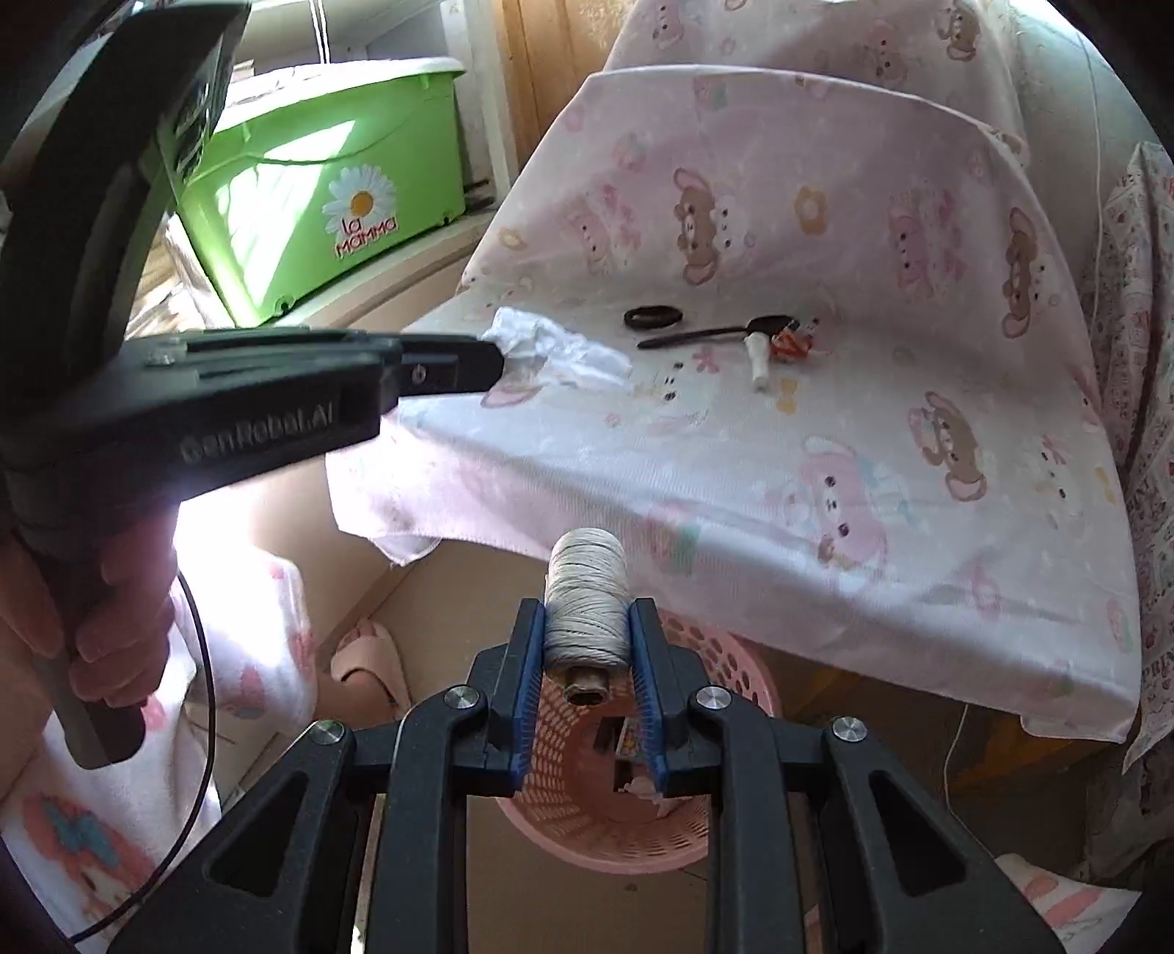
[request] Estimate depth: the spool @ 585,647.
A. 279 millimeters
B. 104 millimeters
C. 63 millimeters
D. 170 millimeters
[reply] B
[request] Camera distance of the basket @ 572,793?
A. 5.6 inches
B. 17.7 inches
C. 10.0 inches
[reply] B
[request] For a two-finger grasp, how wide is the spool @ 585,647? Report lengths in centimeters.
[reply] 2.1 centimeters
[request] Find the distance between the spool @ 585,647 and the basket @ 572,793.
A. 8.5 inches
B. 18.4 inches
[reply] B
